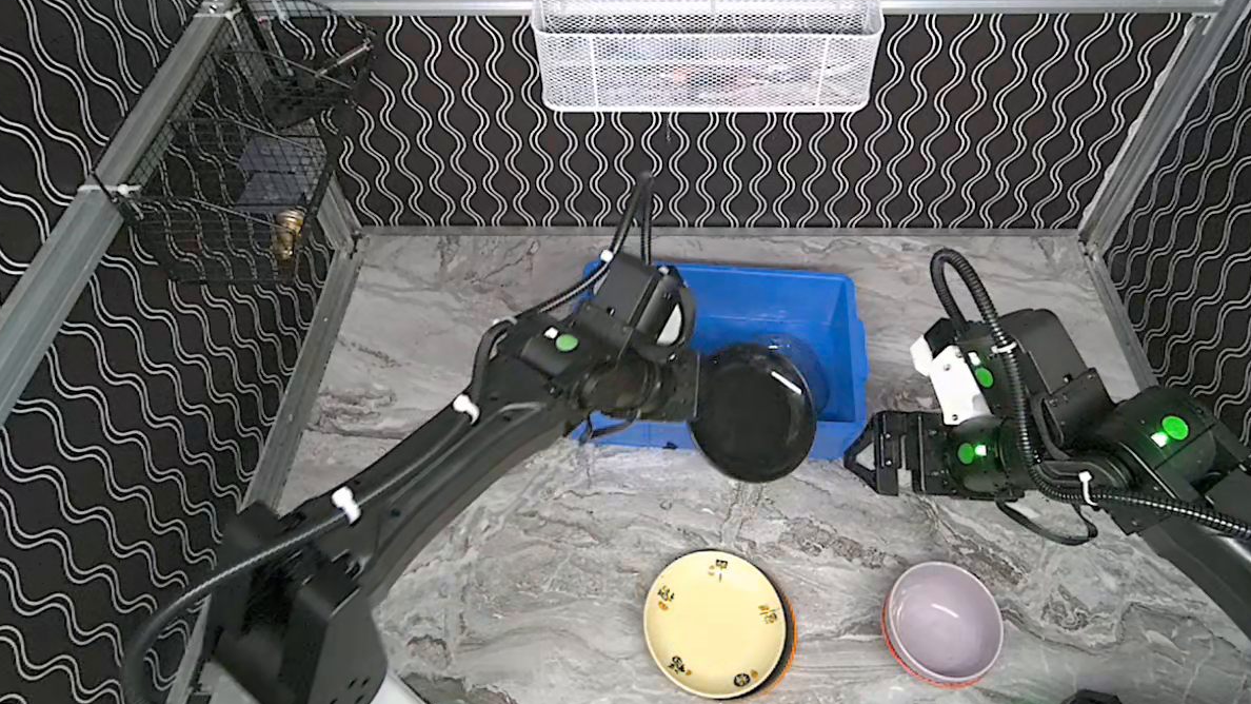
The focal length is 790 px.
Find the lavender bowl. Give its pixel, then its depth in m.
(942, 623), 0.831 m
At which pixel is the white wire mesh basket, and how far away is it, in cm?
(700, 44), 61.6 cm
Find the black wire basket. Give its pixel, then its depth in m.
(231, 182), 0.952 m
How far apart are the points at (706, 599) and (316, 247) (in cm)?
79.7
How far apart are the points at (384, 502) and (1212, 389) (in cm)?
99.1
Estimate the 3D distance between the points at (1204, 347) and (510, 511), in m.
0.897
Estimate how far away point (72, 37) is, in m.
0.710
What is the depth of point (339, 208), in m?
1.207
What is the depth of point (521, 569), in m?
0.898
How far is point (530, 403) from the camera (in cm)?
53.2
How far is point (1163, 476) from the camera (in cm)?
45.2
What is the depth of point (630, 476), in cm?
96.5
